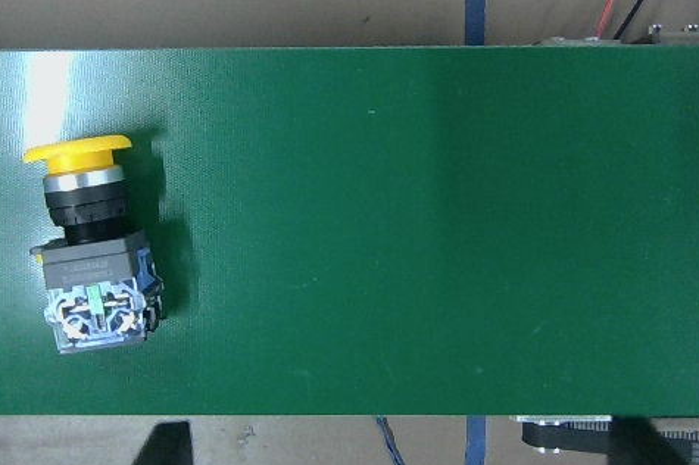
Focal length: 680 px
Operator: Robot, how far forward along the gripper's axis is the yellow cap from your fingertips? Report lengths in millimetres.
Robot: 106
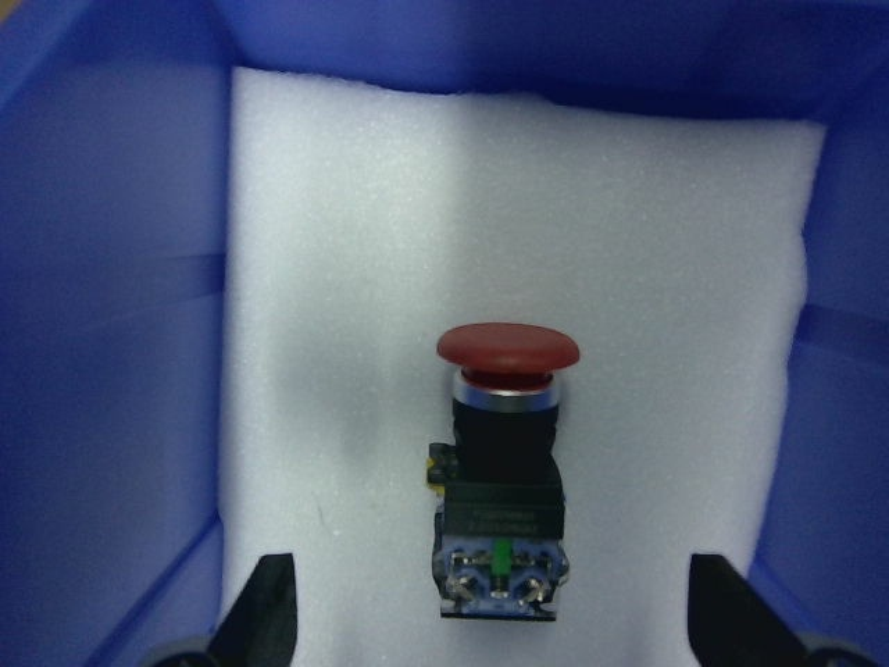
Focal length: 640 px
Operator: Robot, how far forward along the gripper's axis is the white foam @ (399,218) from your fingertips? Report lengths in millimetres.
Robot: 41
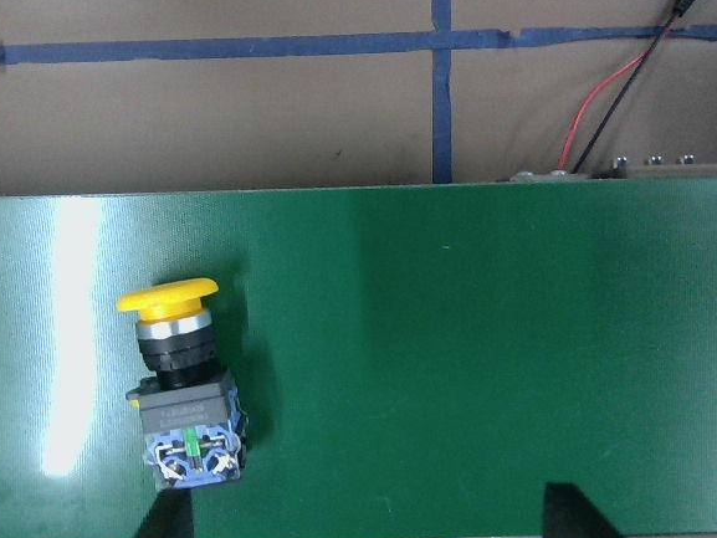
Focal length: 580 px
Operator: Robot, how far forward along the gripper's axis is the yellow cap from your fingertips? Report lengths in millimetres.
Robot: 64
